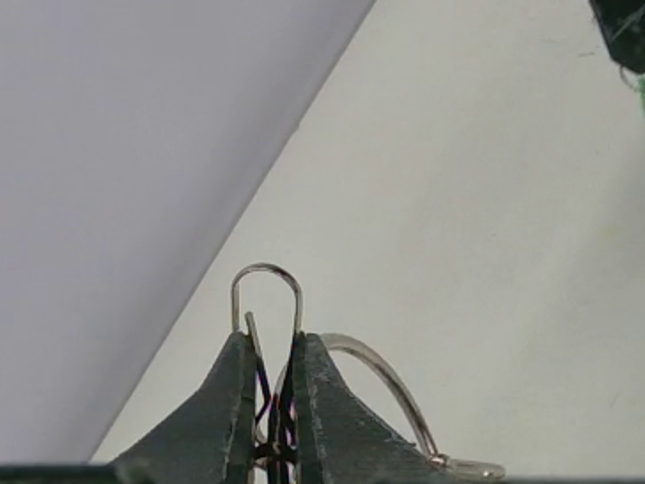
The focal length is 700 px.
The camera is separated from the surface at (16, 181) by 62 cm.
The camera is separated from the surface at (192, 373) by 66 cm.
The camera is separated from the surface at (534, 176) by 49 cm.
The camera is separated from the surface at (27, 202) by 63 cm.
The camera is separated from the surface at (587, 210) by 45 cm.
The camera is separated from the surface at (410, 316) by 51 cm.
